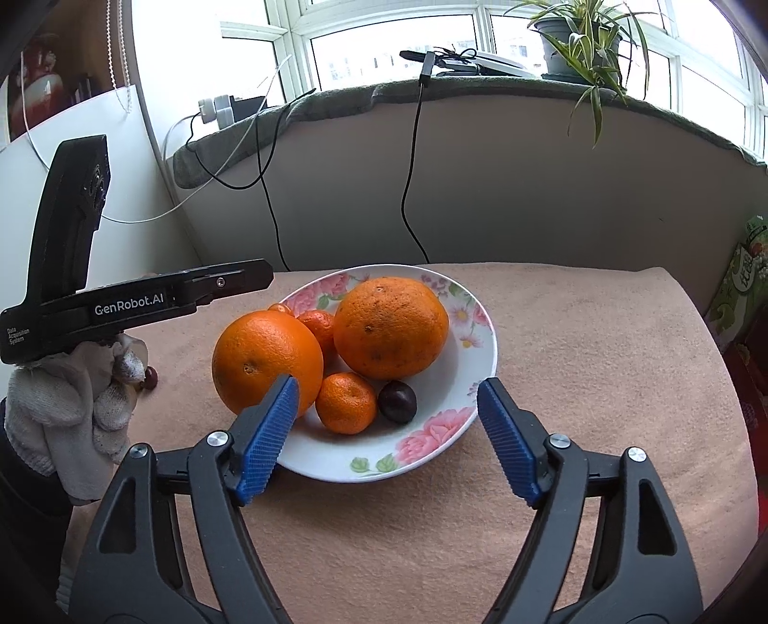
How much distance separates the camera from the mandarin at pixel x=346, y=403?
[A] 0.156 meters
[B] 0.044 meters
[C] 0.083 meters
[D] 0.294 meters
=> [A] 0.156 meters
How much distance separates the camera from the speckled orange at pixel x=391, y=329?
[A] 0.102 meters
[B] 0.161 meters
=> [B] 0.161 meters
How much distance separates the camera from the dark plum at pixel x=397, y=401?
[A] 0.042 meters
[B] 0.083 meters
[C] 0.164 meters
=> [C] 0.164 meters
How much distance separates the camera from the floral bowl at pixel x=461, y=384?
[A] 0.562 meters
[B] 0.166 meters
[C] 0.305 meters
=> [B] 0.166 meters
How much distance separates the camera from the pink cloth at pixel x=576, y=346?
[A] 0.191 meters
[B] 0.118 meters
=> [A] 0.191 meters
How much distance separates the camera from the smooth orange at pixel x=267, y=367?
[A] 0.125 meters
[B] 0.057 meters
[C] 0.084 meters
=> [A] 0.125 meters
